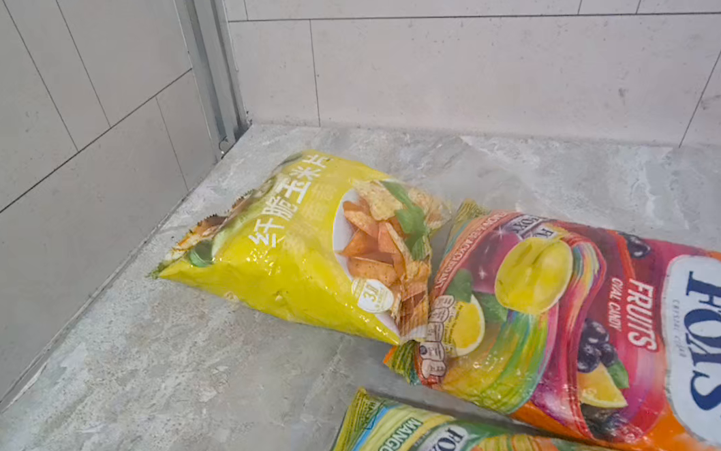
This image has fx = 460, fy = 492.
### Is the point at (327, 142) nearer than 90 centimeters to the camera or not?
yes

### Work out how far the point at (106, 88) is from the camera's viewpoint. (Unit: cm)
about 34.0 centimeters

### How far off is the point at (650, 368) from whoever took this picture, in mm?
about 177 millimeters

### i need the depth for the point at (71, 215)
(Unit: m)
about 0.317 meters

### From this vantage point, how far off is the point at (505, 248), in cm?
about 23.1 centimeters

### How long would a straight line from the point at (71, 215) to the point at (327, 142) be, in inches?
about 8.2 inches

